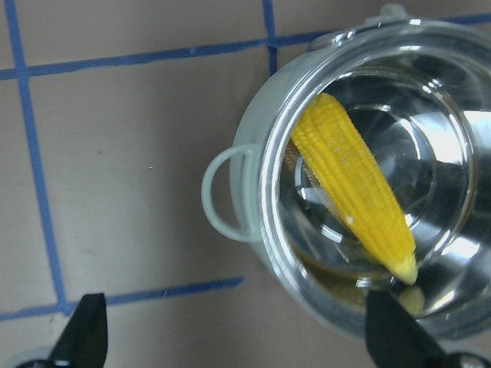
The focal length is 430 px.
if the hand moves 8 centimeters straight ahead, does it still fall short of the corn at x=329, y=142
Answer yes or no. yes
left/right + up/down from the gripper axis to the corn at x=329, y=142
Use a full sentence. To line the gripper up with the corn at x=329, y=142 in its own frame, it should move 8.7 centimeters to the right and 4.3 centimeters up.
